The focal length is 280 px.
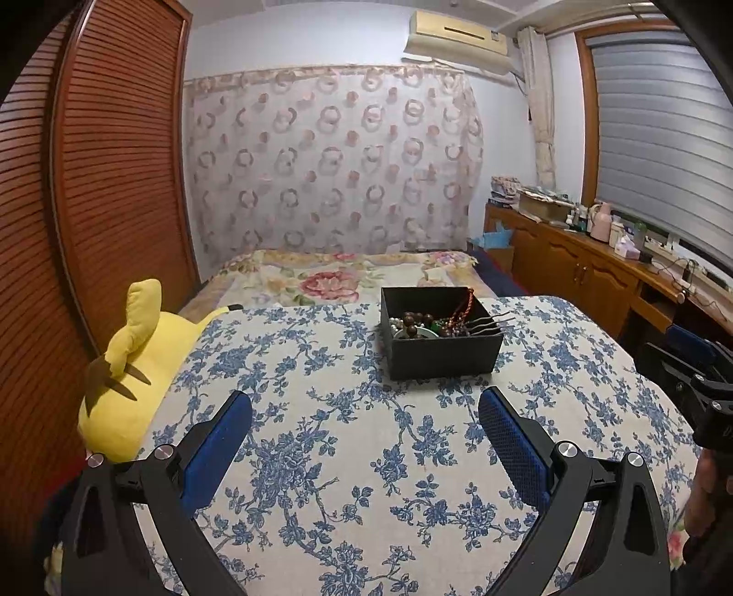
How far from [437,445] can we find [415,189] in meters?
2.117

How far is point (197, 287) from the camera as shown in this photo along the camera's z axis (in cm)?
117.8

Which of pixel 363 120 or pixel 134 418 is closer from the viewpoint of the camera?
pixel 134 418

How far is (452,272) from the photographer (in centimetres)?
132.4

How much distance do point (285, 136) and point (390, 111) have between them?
795mm

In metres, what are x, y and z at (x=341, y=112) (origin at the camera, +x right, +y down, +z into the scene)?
(-0.183, -1.459, 1.678)

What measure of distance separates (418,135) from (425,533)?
2.269m

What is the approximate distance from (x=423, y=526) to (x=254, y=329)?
1.124 ft

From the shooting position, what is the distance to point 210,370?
12.42 inches

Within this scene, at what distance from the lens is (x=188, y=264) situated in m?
1.122

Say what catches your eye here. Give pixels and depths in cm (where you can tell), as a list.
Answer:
- black open-topped rectangular box [440, 339]: 28.4 cm
- yellow plush toy [138, 367]: 42.3 cm
- table [367, 459]: 22.3 cm
- reddish cord [463, 305]

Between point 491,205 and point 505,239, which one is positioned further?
point 491,205

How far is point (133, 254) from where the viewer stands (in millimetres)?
690

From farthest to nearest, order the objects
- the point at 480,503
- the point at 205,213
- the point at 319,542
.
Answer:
1. the point at 205,213
2. the point at 480,503
3. the point at 319,542

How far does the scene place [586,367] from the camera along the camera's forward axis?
1.013 feet

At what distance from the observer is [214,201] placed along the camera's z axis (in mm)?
1832

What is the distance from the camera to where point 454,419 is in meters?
0.260

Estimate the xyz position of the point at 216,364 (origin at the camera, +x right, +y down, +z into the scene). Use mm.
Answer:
(-196, 68, 328)
